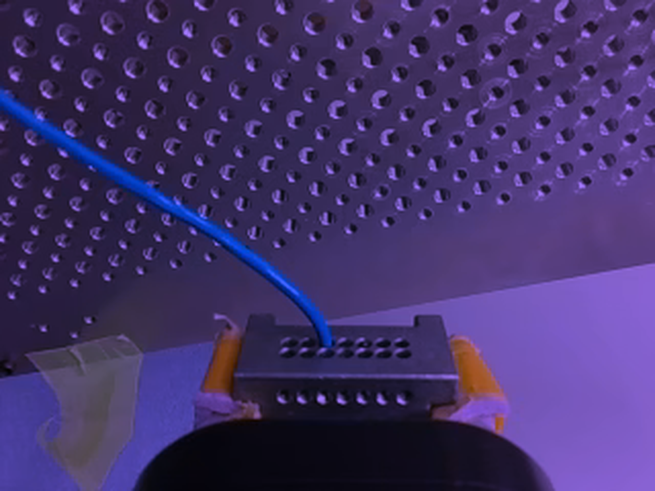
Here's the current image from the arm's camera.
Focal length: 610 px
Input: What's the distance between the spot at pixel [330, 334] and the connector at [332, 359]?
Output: 6 mm
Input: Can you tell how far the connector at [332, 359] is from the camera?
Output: 116 mm
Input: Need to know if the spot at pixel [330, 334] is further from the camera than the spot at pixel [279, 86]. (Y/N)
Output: N
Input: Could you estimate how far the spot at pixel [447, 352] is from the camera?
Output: 117 mm
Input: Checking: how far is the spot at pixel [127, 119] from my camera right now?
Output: 286 mm
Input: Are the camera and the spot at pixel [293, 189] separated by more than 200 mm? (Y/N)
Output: Y
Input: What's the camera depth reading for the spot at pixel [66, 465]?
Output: 378 mm
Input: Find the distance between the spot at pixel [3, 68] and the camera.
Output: 270 mm
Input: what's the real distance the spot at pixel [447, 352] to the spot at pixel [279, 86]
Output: 189 mm
